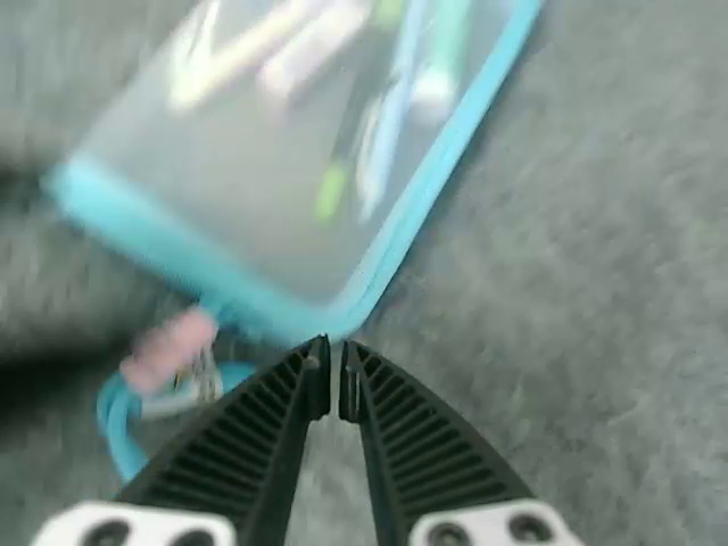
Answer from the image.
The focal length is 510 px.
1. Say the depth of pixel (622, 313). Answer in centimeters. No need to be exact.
24 centimeters
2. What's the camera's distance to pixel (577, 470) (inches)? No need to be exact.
9 inches
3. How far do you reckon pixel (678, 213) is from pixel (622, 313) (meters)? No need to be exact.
0.06 meters
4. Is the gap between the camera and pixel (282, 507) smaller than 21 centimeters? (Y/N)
Y
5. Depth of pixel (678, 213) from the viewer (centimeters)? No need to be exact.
25 centimeters
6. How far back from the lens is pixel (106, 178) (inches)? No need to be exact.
8 inches
